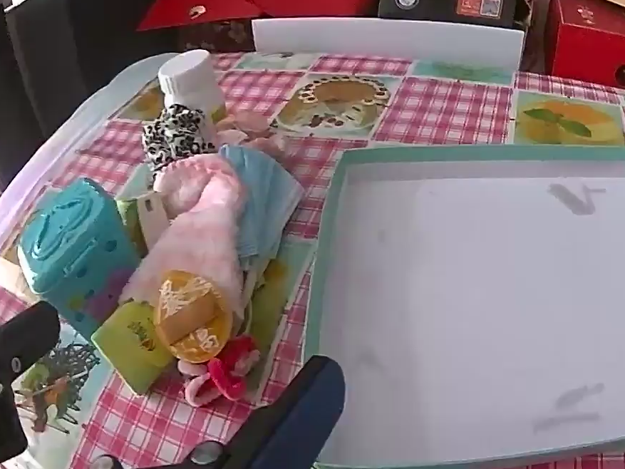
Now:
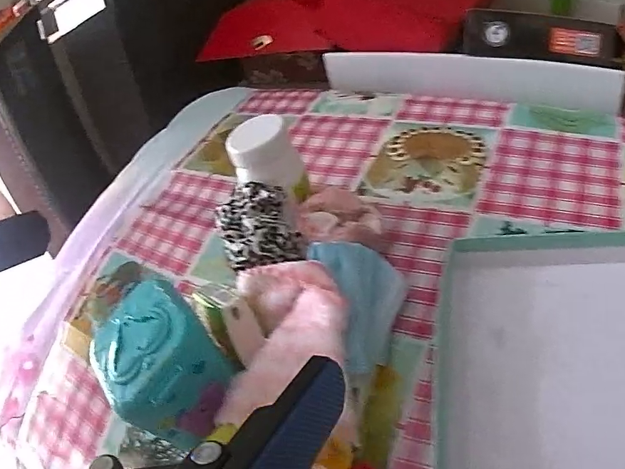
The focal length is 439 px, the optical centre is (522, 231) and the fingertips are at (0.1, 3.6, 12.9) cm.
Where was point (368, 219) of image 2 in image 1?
[274, 138]
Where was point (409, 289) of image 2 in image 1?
[304, 198]
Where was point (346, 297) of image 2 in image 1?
[244, 186]
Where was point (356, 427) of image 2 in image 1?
[242, 304]
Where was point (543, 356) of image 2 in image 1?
[422, 253]
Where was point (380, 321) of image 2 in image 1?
[275, 220]
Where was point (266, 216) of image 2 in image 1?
[185, 129]
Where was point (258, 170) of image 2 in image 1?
[183, 96]
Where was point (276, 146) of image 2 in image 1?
[200, 75]
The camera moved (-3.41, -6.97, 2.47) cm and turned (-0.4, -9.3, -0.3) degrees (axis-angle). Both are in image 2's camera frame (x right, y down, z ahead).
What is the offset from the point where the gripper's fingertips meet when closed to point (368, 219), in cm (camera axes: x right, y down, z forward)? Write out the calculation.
Match in image 1: (274, 138)
Lens distortion: too large to triangulate
Depth ≈ 31.6 cm
Right of the camera ≈ -11.6 cm
Down from the camera ≈ -1.0 cm
From the fingertips = (right, down, depth) − fingertips = (-11.6, -1.0, 31.6) − (0.1, 3.6, 12.9) = (-11.7, -4.6, 18.7) cm
Between the fingers? no
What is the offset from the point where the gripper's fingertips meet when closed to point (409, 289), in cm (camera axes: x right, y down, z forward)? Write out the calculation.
Match in image 1: (304, 198)
Lens distortion: large, but it mostly cancels out here
Corrected for the turn = (304, 198) rotated by (0.4, 9.3, 0.3) degrees = (387, 196)
Parallax in y = 196 − 289 = -93 px
Pixels from centre = 196 − 231 = -35 px
Depth = (focal length × move down − pixels from centre × move ahead) / parallax = (439 × (-6.97) − (-35) × 2.47) / (-93) = (-3059.83 − (-86.45)) / (-93) = -2973.38 / (-93) = 32.0 cm
Right of the camera ≈ -8.5 cm
Down from the camera ≈ 4.3 cm
From the fingertips = (right, down, depth) − fingertips = (-8.5, 4.3, 32.0) − (0.1, 3.6, 12.9) = (-8.6, 0.7, 19.1) cm
Between the fingers? no
